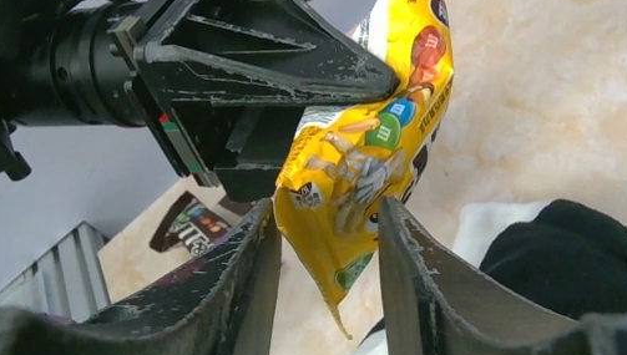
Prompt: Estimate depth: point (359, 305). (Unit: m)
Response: 0.405

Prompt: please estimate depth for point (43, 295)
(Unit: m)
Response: 0.608

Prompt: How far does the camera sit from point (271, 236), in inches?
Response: 4.9

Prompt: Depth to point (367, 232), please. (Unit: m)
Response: 0.159

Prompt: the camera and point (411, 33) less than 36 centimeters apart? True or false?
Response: True.

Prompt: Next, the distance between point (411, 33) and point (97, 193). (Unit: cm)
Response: 55.4

